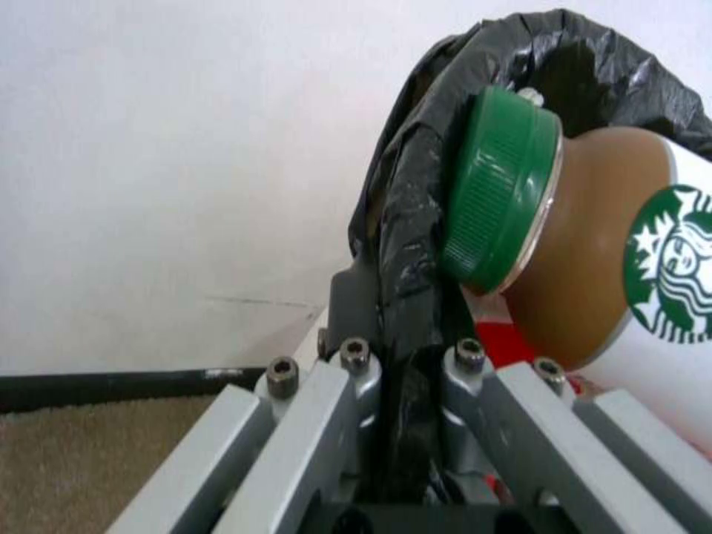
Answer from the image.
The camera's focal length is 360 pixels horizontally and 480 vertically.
Query: How far back from the lens is point column 126, row 118 (millimetres)? A rough figure will do. Just the number.
Result: 246
Query: From the camera, how far is point column 544, row 90 (millimetres)? A rough figure will do. Just the number.
Result: 139
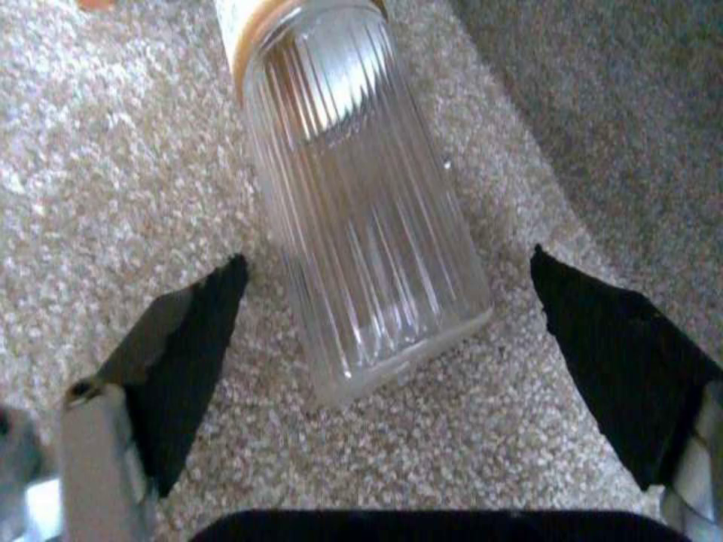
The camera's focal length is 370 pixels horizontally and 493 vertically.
Query: How far back from the lens is point column 199, row 90 (millimetres)? A rough figure will do. Just the number.
Result: 136
Query: From the camera, how far is point column 459, row 411 (millimetres)? A rough figure will do. Just the number.
Result: 131
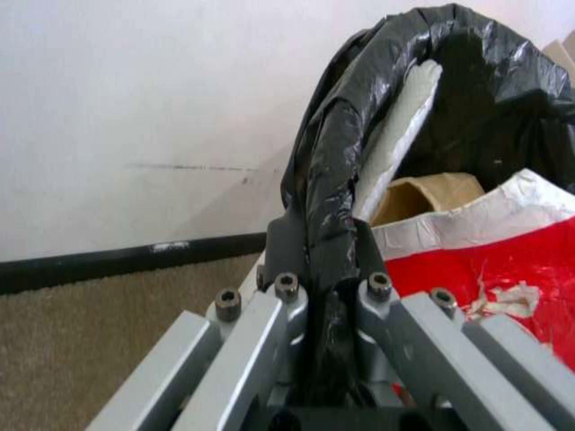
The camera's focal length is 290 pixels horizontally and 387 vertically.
Query: How far back from the lens is point column 58, row 296 (millimetres)? A rough figure will do. Just the number.
Result: 392
Query: From the camera, how far is the red paper cup at column 509, row 264 (millimetres)? A rough figure will do. Just the number.
Result: 122
